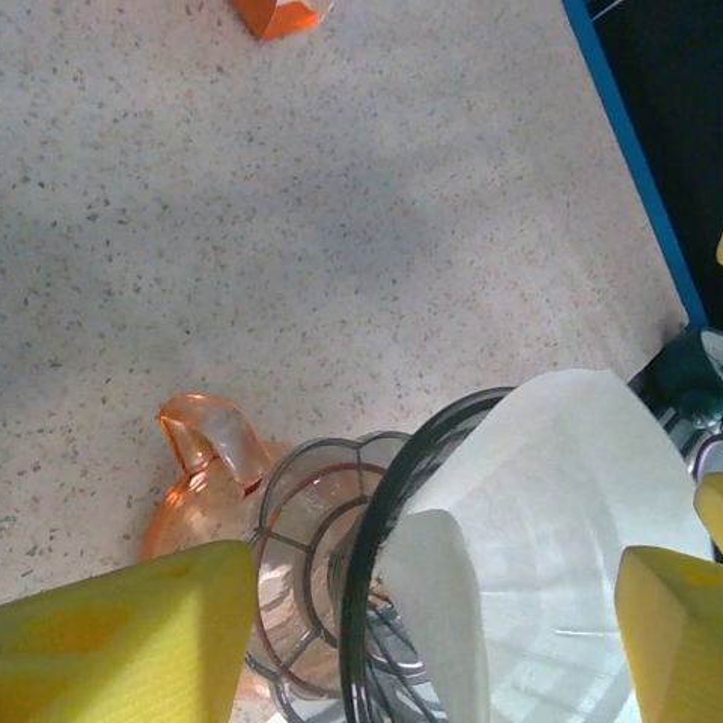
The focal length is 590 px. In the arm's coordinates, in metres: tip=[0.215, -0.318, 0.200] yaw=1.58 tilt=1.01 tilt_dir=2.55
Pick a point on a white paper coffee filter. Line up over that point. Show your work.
White paper coffee filter: at (538, 666)
Going straight down, the gripper lands at: (347, 569)
Error right in the picture: about 0.050 m
Error up in the picture: about -0.021 m
Picture right, in the arm's axes = (cos(yaw), sin(yaw)) = (cos(1.58), sin(1.58)) = (-0.009, 1.000)
Picture up, in the arm's axes = (-sin(yaw), cos(yaw)) = (-1.000, -0.009)
Move = error right * picture right + error up * picture up = 0.050 * (-0.009, 1.000) + (-0.021) * (-1.000, -0.009) = (0.021, 0.050) m
Goal = tip + move = (0.215, -0.318) + (0.021, 0.050) = (0.236, -0.268) m
Distance to move = sqrt(0.021^2 + 0.050^2) = 0.054 m
Lined up before the move (within 0.02 m)? 0.054 >= 0.02, so no
